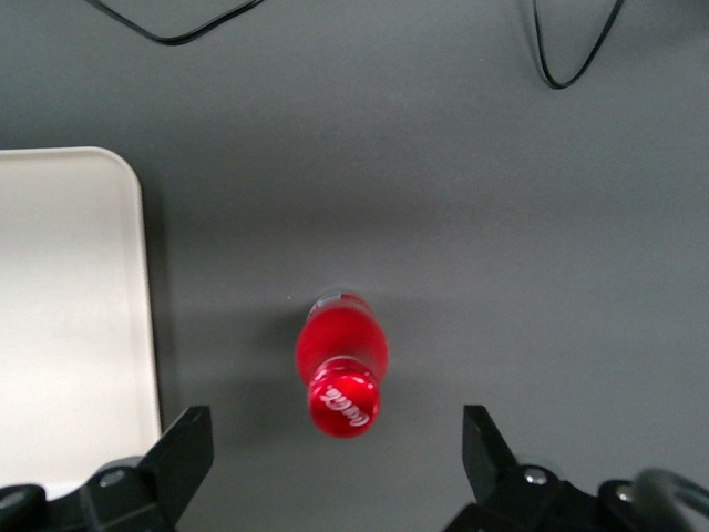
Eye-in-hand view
what is distance of the cream tray at (67, 323) to the camera
Give it in cm. Leave out the unit. 32.5
Give me the direct distance from the cream tray at (67, 323) to the surface at (294, 188). Give it in cm. Leave out the unit. 20.3
What's the camera's distance to the surface at (94, 218) (cm)? Leave out the unit. 32.4
What distance separates the surface at (258, 23) from the camera (cm)? Leave out the unit. 33.0
Please tell me the depth of the surface at (316, 178) as seen from the camera. Give it in cm. Leave out the unit. 33.6
I'd like the distance from the camera to the surface at (162, 174). Give it in cm. Leave out the unit. 32.7
